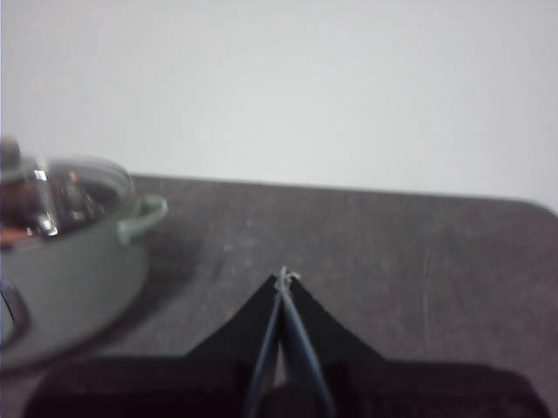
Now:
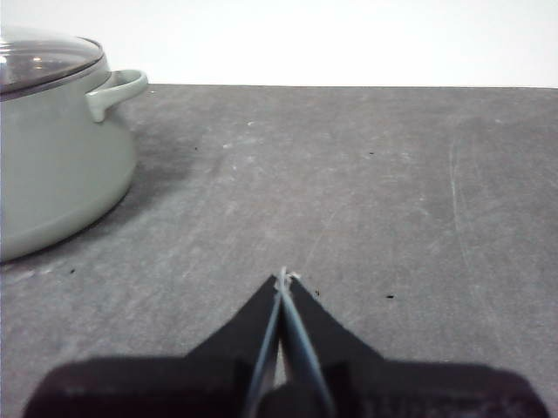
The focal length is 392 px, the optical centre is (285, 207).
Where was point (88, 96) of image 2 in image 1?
[118, 224]
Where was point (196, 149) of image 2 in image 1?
[199, 249]
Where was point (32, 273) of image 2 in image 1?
hidden
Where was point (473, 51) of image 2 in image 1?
[447, 164]
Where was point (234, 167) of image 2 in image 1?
[234, 270]
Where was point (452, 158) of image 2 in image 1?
[426, 270]
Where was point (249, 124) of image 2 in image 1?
[248, 223]
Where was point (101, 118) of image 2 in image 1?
[128, 244]
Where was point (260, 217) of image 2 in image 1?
hidden
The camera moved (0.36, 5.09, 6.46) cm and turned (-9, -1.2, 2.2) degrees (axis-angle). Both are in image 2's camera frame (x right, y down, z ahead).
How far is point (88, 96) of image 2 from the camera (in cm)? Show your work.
In image 1: (118, 224)
Lens distortion: small
With the camera's turn undone = (118, 224) rotated by (9, 1.2, -2.2) degrees = (127, 169)
Disparity in y = 169 − 96 = 73 px
Pixels from centre = 169 − 207 = -38 px
Depth = (focal length × move down − pixels from centre × move ahead) / disparity = (392 × 5.09 − (-38) × 6.46) / 73 = (1995.28 − (-245.48)) / 73 = 2240.76 / 73 = 30.7 cm
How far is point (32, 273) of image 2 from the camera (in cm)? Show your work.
In image 1: hidden, so can't triangulate
Depth ≈ 31.2 cm
